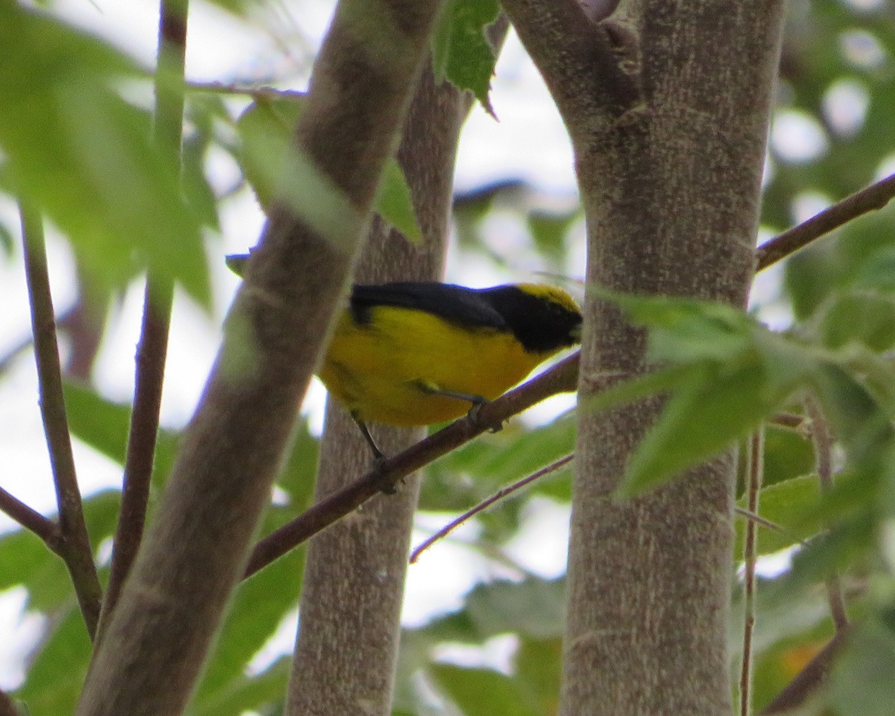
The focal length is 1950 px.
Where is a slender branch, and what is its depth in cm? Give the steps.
Pixel: (59, 426)
Edge pixels: (27, 207), (91, 637)
Span in the image = √((91 - 27)² + (637 - 207)²) = 435 px
Real span ≈ 11.0 cm
Distance = focal length · real span / span in the image = 1950 · 11.0 / 435 = 49.3 cm
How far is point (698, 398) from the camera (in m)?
0.380
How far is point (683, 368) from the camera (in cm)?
38.1
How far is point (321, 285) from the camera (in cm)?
40.0
